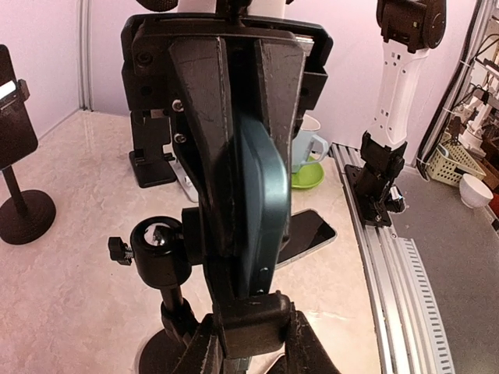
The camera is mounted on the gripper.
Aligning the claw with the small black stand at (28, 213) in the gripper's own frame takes 34.9 cm left and 9.7 cm down.
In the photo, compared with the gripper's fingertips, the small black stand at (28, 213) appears higher.
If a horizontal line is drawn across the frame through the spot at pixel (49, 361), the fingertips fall above it.
